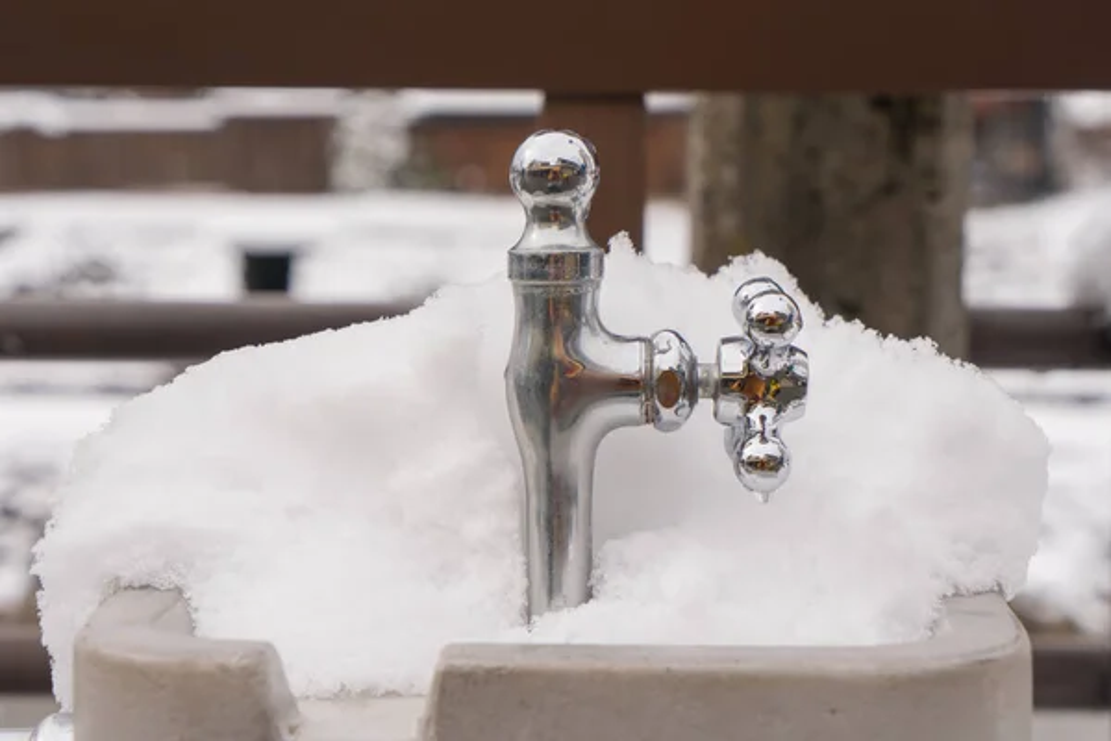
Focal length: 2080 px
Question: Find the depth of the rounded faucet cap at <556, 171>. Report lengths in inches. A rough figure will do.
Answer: Maybe 25 in.

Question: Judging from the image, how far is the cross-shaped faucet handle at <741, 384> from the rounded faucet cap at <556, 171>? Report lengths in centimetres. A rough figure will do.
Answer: roughly 9 cm

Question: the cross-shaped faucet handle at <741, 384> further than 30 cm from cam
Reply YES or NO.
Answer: YES

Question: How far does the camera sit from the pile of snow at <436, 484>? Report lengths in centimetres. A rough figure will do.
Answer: Maybe 68 cm.

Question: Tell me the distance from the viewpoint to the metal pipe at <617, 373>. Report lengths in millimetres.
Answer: Roughly 662 mm.

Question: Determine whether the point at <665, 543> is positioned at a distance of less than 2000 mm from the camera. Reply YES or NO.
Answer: YES

